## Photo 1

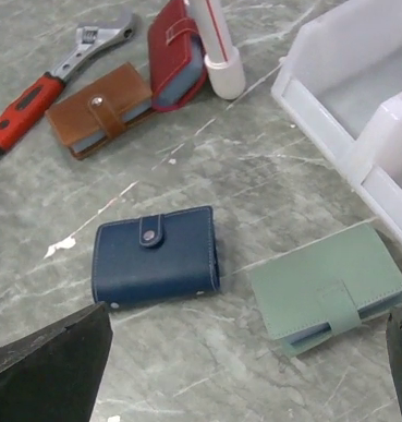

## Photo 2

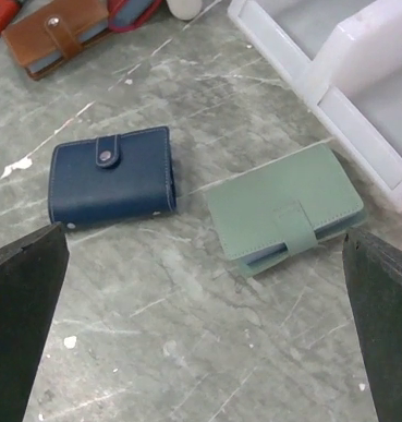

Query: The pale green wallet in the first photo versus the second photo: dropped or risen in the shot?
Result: Dropped
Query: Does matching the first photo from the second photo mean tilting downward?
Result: No
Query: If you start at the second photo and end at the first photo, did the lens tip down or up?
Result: Up
